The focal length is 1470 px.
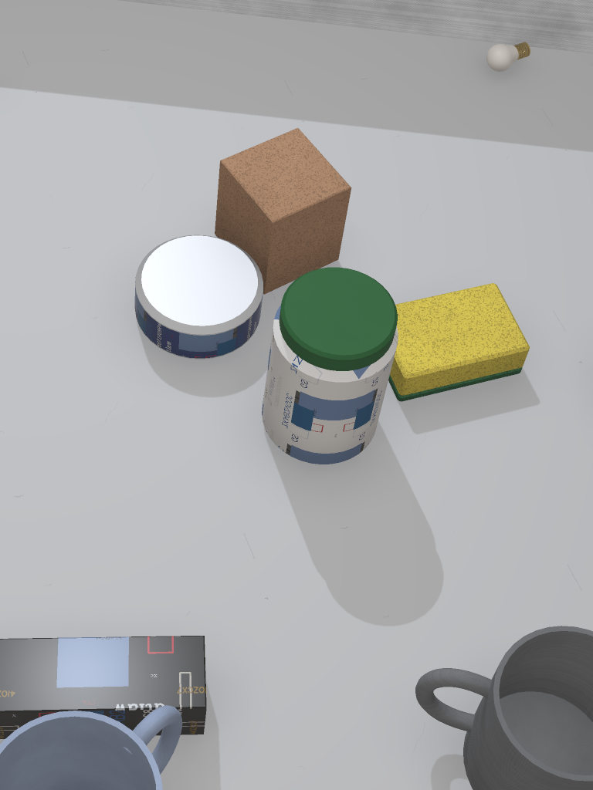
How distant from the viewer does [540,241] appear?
3.496 ft

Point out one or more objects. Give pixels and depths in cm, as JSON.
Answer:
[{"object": "sponge", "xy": [455, 342], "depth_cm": 96.7}]

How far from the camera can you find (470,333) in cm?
97.3

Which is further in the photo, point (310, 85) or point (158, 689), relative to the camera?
point (310, 85)

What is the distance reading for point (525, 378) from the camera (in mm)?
993

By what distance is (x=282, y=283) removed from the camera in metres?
1.016

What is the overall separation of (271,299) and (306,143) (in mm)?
109

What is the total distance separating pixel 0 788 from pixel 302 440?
11.58 inches

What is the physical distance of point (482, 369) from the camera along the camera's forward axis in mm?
972

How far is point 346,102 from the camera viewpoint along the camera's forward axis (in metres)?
1.129

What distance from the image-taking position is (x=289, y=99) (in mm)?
1125

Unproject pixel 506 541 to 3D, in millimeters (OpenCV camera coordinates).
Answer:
(132, 92, 918)

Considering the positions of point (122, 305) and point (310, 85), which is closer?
point (122, 305)

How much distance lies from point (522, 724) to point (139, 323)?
14.17 inches

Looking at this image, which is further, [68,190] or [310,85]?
[310,85]

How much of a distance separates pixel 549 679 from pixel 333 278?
0.265m

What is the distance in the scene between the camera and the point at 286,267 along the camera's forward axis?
100.2cm

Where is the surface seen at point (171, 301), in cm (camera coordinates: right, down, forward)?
(-8.2, -6.1, 95.7)
